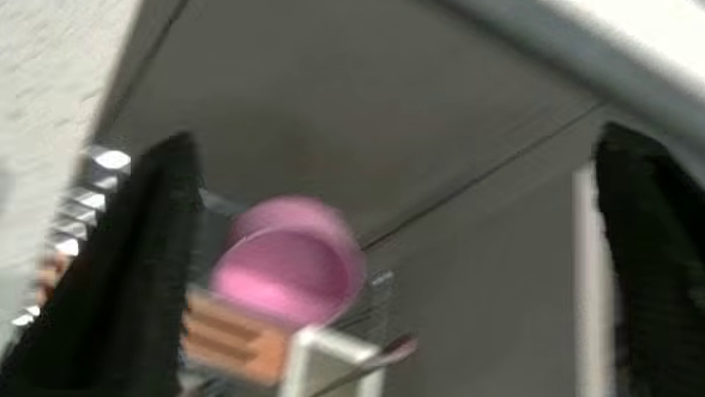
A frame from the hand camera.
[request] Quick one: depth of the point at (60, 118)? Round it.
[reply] 30cm
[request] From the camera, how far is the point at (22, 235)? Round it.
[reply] 27cm
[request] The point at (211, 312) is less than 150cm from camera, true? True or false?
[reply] true
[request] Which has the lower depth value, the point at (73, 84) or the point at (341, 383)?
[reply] the point at (73, 84)
